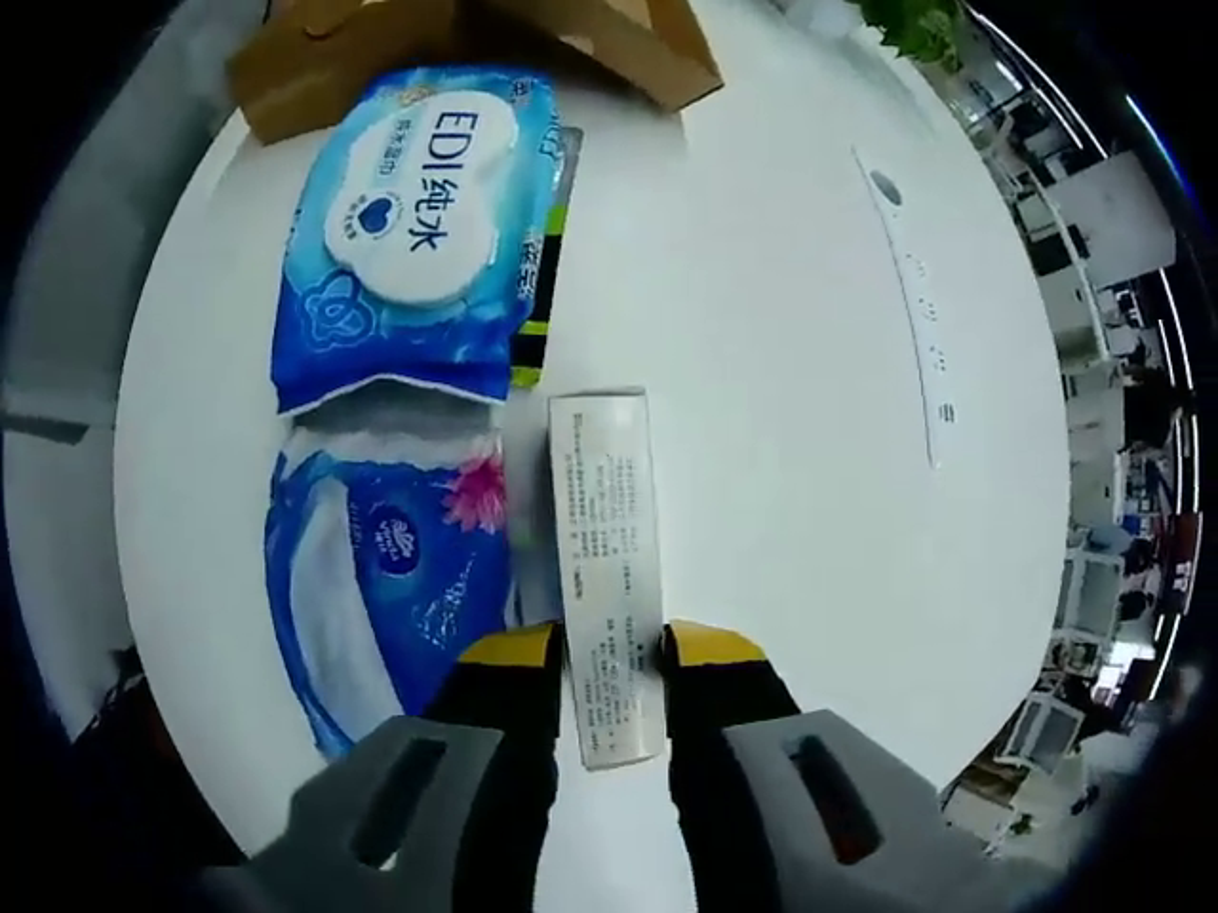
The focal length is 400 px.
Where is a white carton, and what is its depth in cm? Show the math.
Pixel: (598, 428)
Edges: (562, 584), (659, 576)
Apparent span = sqrt((659 - 562)^2 + (584 - 576)^2) = 97 px
Real span ≈ 2.7 cm
Depth = focal length * real span / apparent span = 400 * 2.7 / 97 = 11.1 cm
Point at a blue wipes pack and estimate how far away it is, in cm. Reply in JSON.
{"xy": [412, 257], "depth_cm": 12.3}
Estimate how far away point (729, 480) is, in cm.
18.2
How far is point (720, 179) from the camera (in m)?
0.199
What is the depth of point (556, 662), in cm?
9.8
